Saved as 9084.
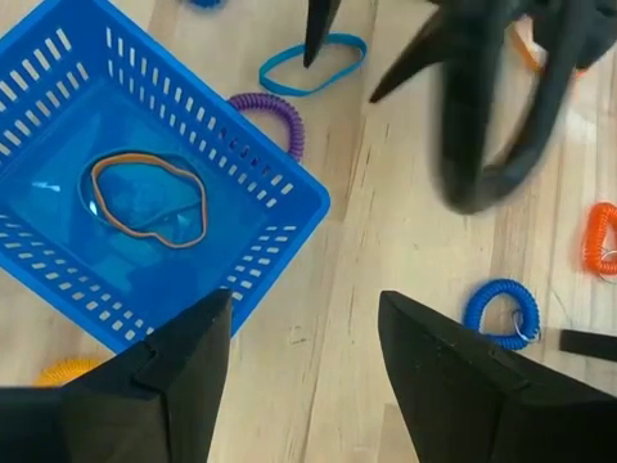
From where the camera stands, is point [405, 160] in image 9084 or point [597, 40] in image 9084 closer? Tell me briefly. Point [597, 40] in image 9084, it seems.
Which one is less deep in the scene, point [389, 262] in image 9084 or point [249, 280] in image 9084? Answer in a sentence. It looks like point [249, 280] in image 9084 is nearer.
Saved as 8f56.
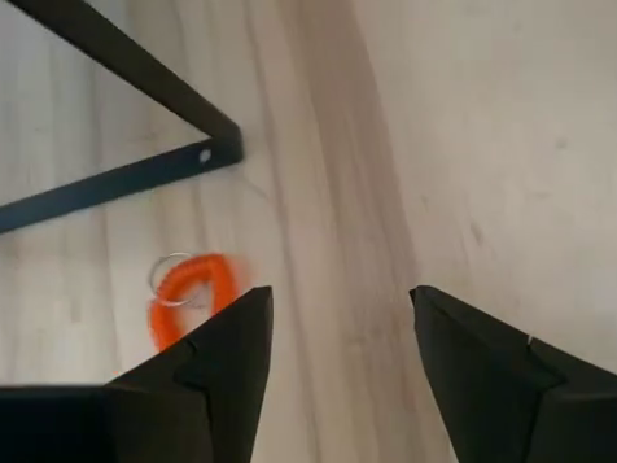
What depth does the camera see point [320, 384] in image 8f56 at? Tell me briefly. 0.165 meters or so.
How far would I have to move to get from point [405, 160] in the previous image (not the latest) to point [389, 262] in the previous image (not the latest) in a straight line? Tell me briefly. Close to 0.070 meters.
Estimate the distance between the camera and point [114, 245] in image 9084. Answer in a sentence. It's roughly 0.216 meters from the lens.
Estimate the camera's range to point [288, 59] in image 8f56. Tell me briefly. Looks like 0.191 meters.
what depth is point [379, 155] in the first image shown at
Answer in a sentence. I'd estimate 0.276 meters.
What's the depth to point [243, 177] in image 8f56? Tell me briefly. 0.190 meters or so.
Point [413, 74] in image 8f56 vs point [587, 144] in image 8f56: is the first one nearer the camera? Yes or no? no
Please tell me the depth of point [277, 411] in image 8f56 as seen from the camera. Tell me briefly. Roughly 0.169 meters.
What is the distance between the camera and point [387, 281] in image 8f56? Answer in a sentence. Point [387, 281] in image 8f56 sits about 0.162 meters away.
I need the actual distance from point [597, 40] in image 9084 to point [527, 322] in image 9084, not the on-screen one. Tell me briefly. About 0.179 meters apart.
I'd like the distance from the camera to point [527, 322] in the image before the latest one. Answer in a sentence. Point [527, 322] in the image before the latest one sits about 0.288 meters away.
